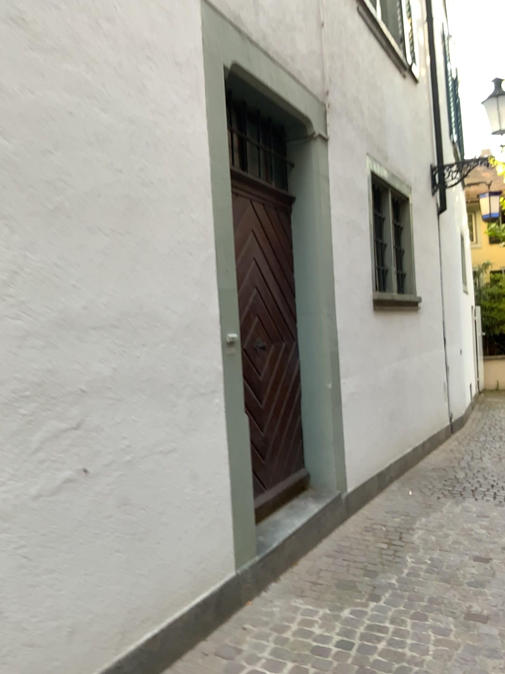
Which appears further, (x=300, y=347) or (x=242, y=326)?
(x=300, y=347)

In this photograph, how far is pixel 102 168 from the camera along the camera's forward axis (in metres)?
2.22

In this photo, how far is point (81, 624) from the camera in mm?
2014

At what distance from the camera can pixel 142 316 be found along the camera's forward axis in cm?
241

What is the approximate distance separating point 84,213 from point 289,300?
2387mm

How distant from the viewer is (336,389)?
4.44m

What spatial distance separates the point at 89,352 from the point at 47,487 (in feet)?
1.64

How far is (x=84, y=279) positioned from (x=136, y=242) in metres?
0.36

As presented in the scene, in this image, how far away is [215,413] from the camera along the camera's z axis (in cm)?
289

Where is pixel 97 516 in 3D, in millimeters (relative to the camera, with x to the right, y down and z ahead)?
(-574, 694, 2107)

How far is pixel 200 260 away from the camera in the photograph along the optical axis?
2820 mm

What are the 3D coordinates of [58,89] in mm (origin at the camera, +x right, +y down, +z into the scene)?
(-694, -860, 2027)

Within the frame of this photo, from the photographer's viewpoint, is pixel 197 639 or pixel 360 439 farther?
pixel 360 439

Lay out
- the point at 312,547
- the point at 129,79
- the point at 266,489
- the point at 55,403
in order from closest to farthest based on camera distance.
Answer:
the point at 55,403
the point at 129,79
the point at 312,547
the point at 266,489

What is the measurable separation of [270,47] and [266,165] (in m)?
0.76

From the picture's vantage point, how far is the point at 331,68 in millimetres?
4719

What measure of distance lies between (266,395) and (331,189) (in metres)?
1.75

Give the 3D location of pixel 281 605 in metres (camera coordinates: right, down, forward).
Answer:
(0.15, 1.39, 2.86)

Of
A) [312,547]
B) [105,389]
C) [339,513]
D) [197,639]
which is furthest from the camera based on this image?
[339,513]

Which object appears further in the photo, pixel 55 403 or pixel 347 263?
pixel 347 263

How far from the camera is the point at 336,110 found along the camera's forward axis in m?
4.75

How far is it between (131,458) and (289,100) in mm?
2793

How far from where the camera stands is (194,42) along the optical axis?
9.23 feet
